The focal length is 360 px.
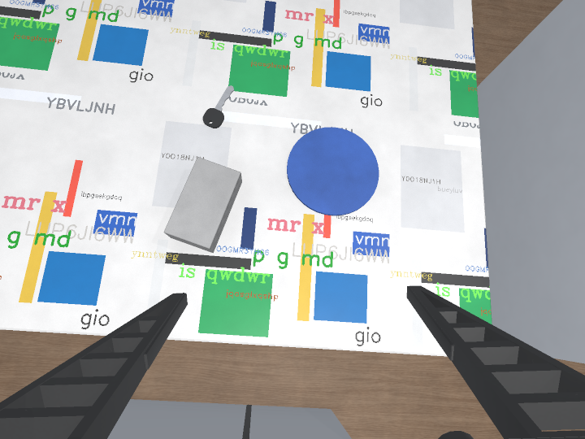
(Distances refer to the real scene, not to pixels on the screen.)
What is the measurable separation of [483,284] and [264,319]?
23.3cm

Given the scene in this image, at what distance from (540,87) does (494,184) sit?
191 mm

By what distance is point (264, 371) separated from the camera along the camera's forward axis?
115.6 centimetres

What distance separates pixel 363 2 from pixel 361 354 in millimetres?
1037

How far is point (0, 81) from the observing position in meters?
0.389

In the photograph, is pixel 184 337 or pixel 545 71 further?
pixel 545 71

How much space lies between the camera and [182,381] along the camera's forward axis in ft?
3.698

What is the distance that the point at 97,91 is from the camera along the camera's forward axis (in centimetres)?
39.6

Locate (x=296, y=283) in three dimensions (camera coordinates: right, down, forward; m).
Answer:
(0.004, 0.064, 0.367)

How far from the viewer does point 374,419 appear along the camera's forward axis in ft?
3.778

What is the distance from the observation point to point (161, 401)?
1104 mm

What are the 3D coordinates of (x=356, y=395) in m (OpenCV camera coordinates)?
(0.204, 0.563, 1.163)

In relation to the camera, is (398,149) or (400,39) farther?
(400,39)

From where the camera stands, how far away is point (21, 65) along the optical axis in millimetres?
395

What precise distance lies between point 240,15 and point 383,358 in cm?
109.8

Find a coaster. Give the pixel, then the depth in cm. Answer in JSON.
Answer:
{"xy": [332, 171], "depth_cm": 39.5}

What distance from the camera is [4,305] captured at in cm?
33.8

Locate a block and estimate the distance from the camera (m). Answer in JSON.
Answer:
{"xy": [204, 205], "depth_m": 0.347}

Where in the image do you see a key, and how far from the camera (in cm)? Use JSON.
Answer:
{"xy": [217, 112], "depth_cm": 39.9}
